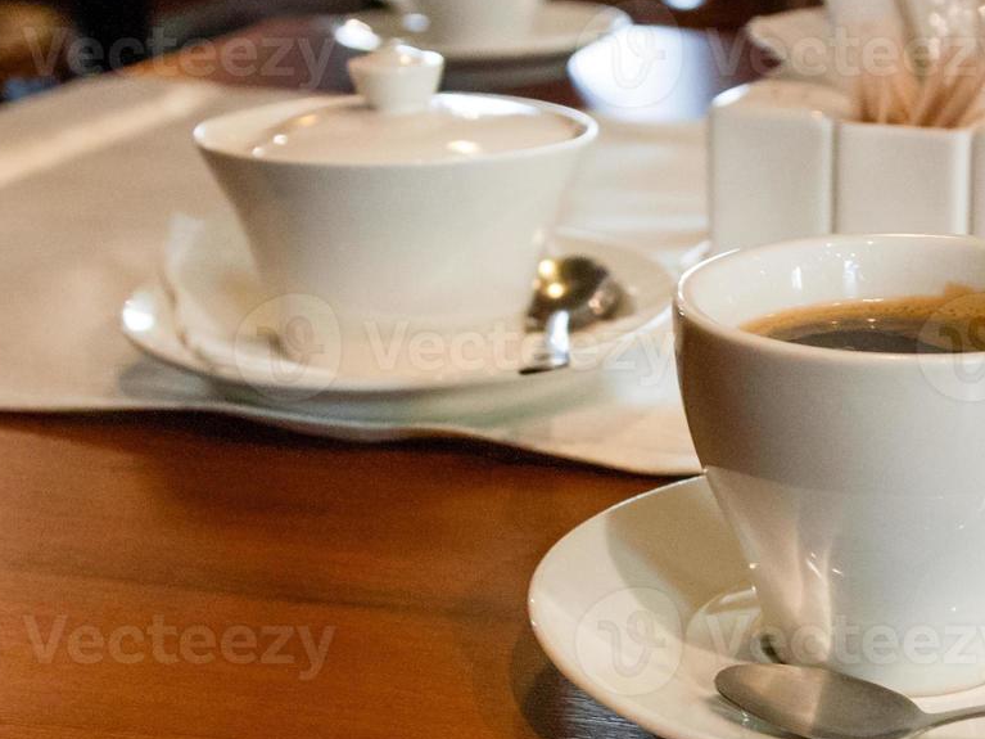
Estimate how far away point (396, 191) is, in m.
0.666
